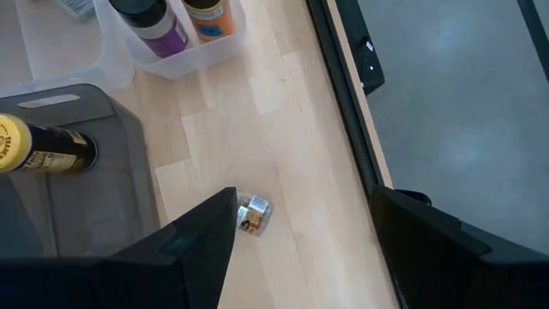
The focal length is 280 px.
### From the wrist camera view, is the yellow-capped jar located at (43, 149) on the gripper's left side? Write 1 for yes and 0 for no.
1

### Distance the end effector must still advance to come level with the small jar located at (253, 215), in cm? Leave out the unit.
16.5

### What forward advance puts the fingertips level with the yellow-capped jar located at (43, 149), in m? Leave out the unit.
0.145

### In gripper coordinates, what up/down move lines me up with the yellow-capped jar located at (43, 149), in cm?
3.0 down

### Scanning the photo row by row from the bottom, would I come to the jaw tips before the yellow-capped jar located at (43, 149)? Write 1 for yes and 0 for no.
1

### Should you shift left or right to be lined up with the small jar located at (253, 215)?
left

